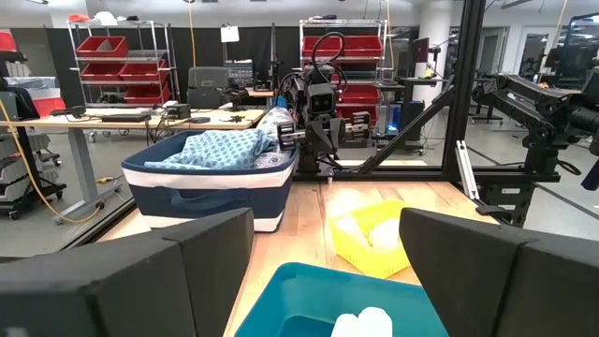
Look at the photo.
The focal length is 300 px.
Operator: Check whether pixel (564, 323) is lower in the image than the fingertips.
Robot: yes
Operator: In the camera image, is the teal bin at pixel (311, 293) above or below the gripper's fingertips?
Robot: below
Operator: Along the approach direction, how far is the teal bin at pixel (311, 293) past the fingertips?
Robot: approximately 0.176m
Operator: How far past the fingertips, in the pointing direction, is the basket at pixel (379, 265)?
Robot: approximately 0.235m
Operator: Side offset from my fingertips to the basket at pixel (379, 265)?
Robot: 0.091m to the right
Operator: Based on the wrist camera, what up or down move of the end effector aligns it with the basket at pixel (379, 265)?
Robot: 0.196m down
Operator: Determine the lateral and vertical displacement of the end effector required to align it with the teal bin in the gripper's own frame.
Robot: 0.000m to the left, 0.190m down
